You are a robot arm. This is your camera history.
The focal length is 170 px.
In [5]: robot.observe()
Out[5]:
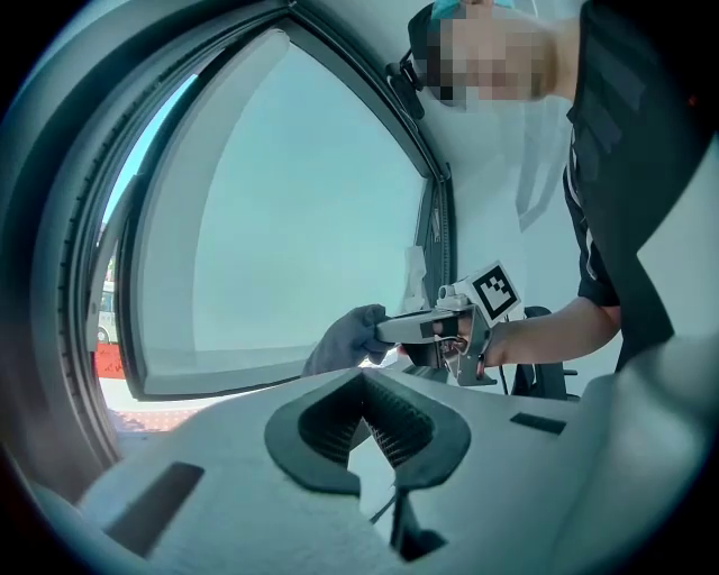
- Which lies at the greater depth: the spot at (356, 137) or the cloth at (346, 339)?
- The spot at (356, 137).
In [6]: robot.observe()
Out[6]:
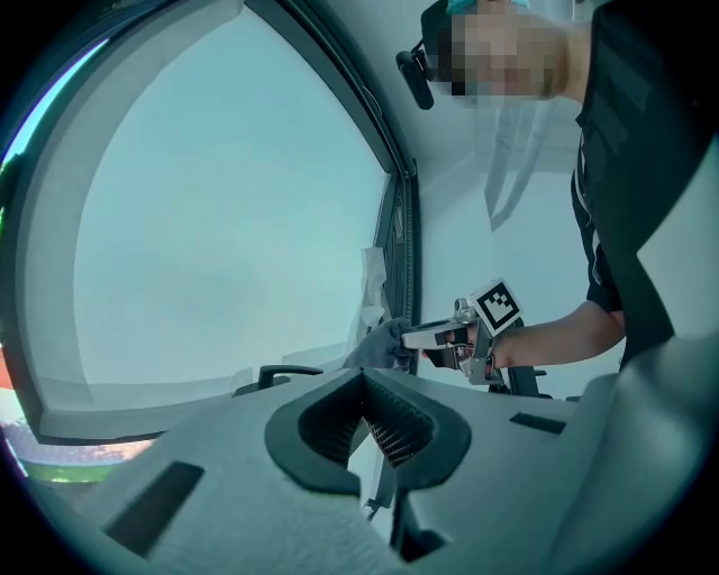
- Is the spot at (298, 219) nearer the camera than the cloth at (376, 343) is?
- Nope.
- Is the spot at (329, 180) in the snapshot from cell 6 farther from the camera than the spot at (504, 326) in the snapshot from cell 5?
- Yep.
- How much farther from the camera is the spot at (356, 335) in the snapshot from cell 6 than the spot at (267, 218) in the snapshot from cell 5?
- 33.4 centimetres.
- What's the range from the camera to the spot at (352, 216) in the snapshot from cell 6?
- Approx. 50.2 centimetres.
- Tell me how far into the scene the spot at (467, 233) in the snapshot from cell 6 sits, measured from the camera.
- Approx. 53.2 centimetres.
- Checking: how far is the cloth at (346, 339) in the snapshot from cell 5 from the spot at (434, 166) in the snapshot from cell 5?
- Approx. 77.0 centimetres.
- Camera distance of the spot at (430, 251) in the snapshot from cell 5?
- Approx. 68.9 centimetres.
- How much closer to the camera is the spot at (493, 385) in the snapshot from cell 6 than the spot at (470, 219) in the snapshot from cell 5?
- 40.3 centimetres.
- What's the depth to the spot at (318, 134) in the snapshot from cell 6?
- Approx. 32.6 centimetres.
